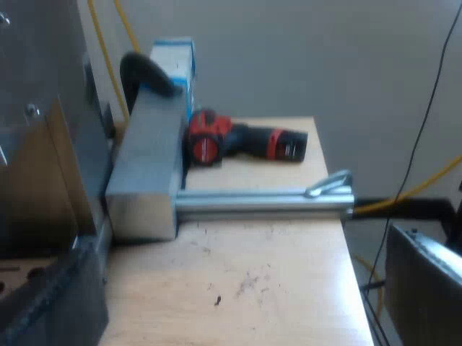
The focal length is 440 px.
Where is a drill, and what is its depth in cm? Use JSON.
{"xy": [214, 138], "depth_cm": 68.0}
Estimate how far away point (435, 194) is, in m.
1.483
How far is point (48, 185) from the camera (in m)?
0.464
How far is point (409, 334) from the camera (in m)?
0.102
